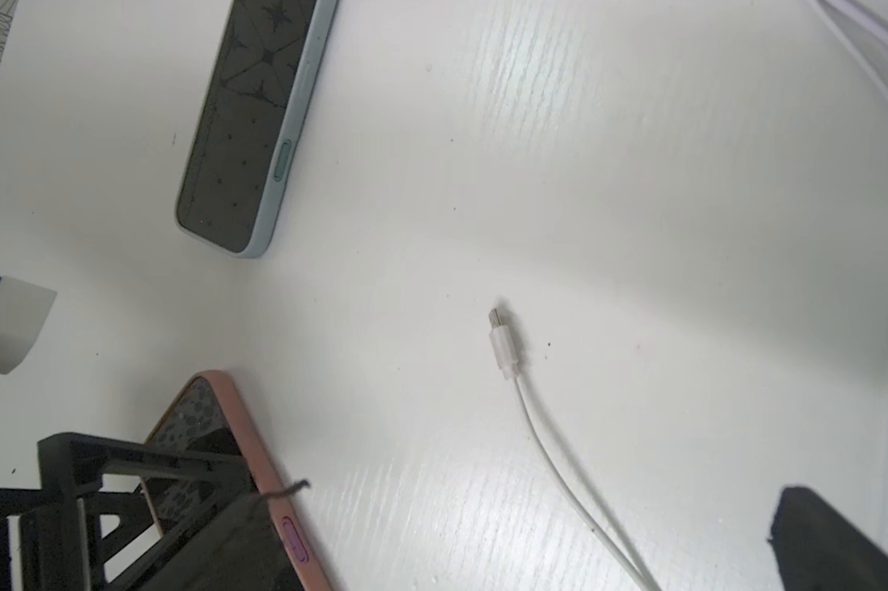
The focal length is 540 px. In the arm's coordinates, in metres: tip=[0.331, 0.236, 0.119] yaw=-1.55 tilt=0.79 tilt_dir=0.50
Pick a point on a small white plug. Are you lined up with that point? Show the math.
Small white plug: pixel (505, 349)
Where the gripper would land, going straight down: (649, 442)
Error right in the image ≈ -0.054 m
Error up in the image ≈ 0.030 m
Image right, in the arm's axes = (cos(yaw), sin(yaw)) = (cos(-1.55), sin(-1.55)) = (0.021, -1.000)
Image up, in the arm's axes = (-sin(yaw), cos(yaw)) = (1.000, 0.021)
Move = error right × image right + error up × image up = -0.054 × (0.021, -1.000) + 0.030 × (1.000, 0.021) = (0.029, 0.055) m
Target = tip + move = (0.331, 0.236) + (0.029, 0.055) = (0.360, 0.291) m
Length of the move = √(0.029² + 0.055²) = 0.062 m
Lined up (within 0.02 m)? 0.062 ≥ 0.02, so no
